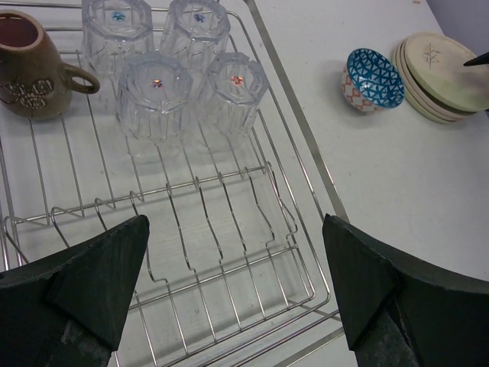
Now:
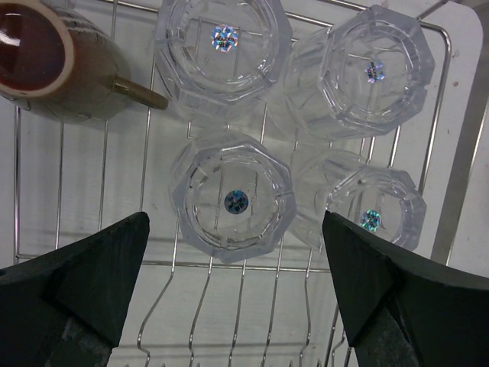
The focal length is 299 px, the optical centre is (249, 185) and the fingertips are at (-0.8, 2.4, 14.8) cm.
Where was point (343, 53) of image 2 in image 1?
[180, 13]
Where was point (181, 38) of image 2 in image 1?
[96, 18]
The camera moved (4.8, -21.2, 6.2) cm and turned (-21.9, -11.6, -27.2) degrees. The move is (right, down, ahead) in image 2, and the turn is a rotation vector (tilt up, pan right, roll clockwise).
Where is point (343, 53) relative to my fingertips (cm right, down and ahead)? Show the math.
In image 1: (180, 13)
Lens distortion: small
With the camera's turn undone = (180, 13) rotated by (21.9, 11.6, 27.2) degrees = (381, -196)
Parallax in y = -196 - 53 = -249 px
Pixels from centre = -196 - 185 = -381 px
Depth = (focal length * move down - pixels from centre * move ahead) / parallax = (299 * (-21.2) - (-381) * 6.2) / (-249) = (-6338.8 - (-2362.2)) / (-249) = -3976.6 / (-249) = 16.0 cm
Right of the camera = (x - centre x) * depth / focal length = (343 - 249) * 16.0 / 299 = 5.0 cm
Down from the camera = (y - centre y) * depth / focal length = (53 - 185) * 16.0 / 299 = -7.1 cm
From the fingertips = (right, down, depth) - fingertips = (5.0, -7.1, 16.0) - (-0.8, 2.4, 14.8) = (5.8, -9.5, 1.2) cm
Between the fingers? no
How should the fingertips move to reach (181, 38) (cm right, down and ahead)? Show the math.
In image 1: (96, 18)
Lens distortion: small
With the camera's turn undone = (96, 18) rotated by (21.9, 11.6, 27.2) degrees = (272, -227)
Parallax in y = -227 - 38 = -265 px
Pixels from centre = -227 - 185 = -412 px
Depth = (focal length * move down - pixels from centre * move ahead) / parallax = (299 * (-21.2) - (-412) * 6.2) / (-265) = (-6338.8 - (-2554.4)) / (-265) = -3784.4 / (-265) = 14.3 cm
Right of the camera = (x - centre x) * depth / focal length = (181 - 249) * 14.3 / 299 = -3.3 cm
Down from the camera = (y - centre y) * depth / focal length = (38 - 185) * 14.3 / 299 = -7.0 cm
From the fingertips = (right, down, depth) - fingertips = (-3.3, -7.0, 14.3) - (-0.8, 2.4, 14.8) = (-2.5, -9.4, -0.5) cm
Between the fingers? no
